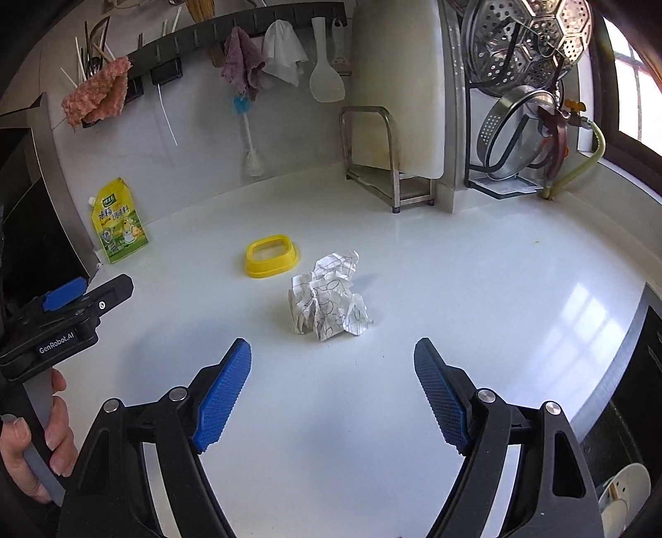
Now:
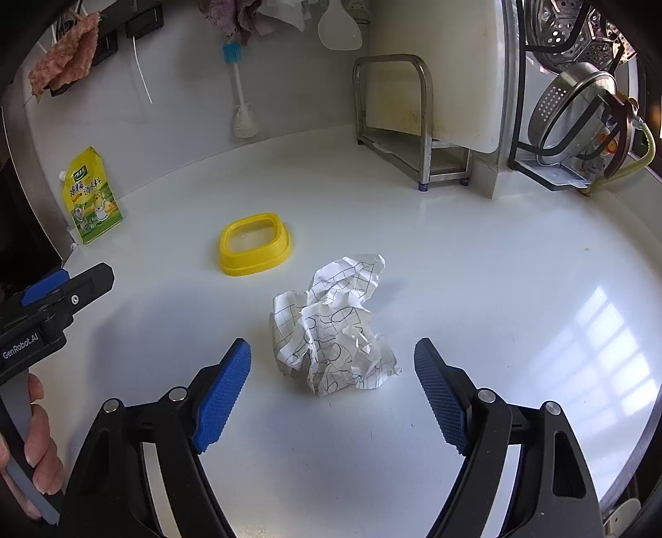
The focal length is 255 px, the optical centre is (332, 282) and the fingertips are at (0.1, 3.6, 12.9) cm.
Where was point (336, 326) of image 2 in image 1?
[330, 290]
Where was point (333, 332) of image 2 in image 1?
[328, 294]
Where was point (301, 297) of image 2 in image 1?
[308, 277]
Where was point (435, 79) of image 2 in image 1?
[398, 124]
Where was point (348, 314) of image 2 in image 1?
[337, 285]
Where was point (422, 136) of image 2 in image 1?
[391, 170]
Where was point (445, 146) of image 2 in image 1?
[410, 176]
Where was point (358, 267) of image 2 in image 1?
[342, 259]
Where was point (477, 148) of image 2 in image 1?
[429, 176]
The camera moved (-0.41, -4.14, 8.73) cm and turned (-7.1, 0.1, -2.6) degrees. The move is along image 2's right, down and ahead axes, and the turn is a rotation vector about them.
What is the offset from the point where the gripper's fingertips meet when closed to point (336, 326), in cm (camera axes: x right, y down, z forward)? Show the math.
Same point in image 1: (330, 290)
Lens distortion: small
Corrected for the turn = (330, 290) rotated by (7.1, -0.1, 2.6) degrees = (330, 258)
Parallax in y = 258 - 326 = -68 px
Pixels from centre = 258 - 282 = -24 px
Depth = (focal length * move down - pixels from centre * move ahead) / parallax = (255 * (-4.14) - (-24) * 8.73) / (-68) = (-1055.7 - (-209.52)) / (-68) = -846.18 / (-68) = 12.4 cm
Right of the camera = (x - centre x) * depth / focal length = (336 - 332) * 12.4 / 255 = 0.2 cm
Down from the camera = (y - centre y) * depth / focal length = (326 - 282) * 12.4 / 255 = 2.1 cm
From the fingertips = (right, down, depth) - fingertips = (0.2, 2.1, 12.4) - (0.1, 3.6, 12.9) = (0.1, -1.5, -0.5) cm
Between the fingers? maybe
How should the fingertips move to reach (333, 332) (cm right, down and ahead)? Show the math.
Same point in image 1: (328, 294)
Lens distortion: small
Corrected for the turn = (328, 294) rotated by (7.1, -0.1, 2.6) degrees = (328, 262)
Parallax in y = 262 - 332 = -70 px
Pixels from centre = 262 - 282 = -20 px
Depth = (focal length * move down - pixels from centre * move ahead) / parallax = (255 * (-4.14) - (-20) * 8.73) / (-70) = (-1055.7 - (-174.6)) / (-70) = -881.1 / (-70) = 12.6 cm
Right of the camera = (x - centre x) * depth / focal length = (333 - 332) * 12.6 / 255 = 0.0 cm
Down from the camera = (y - centre y) * depth / focal length = (332 - 282) * 12.6 / 255 = 2.5 cm
From the fingertips = (right, down, depth) - fingertips = (0.0, 2.5, 12.6) - (0.1, 3.6, 12.9) = (-0.1, -1.1, -0.3) cm
Between the fingers? maybe
